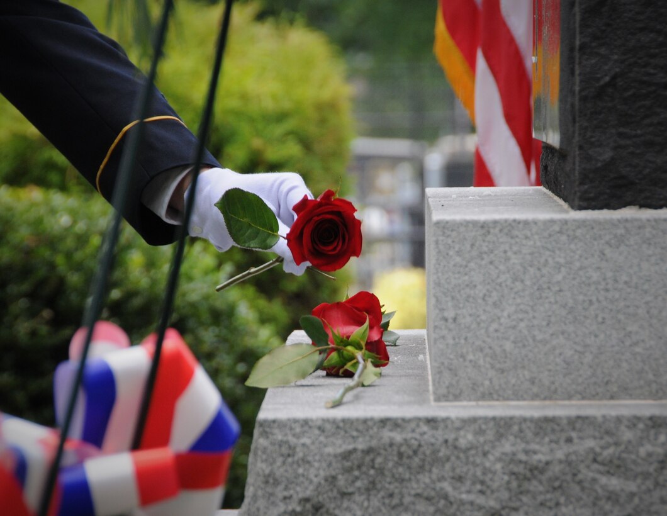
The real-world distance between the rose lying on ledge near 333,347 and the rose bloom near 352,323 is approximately 40 mm.
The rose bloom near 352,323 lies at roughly 1047 mm from the camera.
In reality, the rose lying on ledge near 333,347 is 76 mm wide.
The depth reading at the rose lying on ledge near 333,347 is 1016 mm.
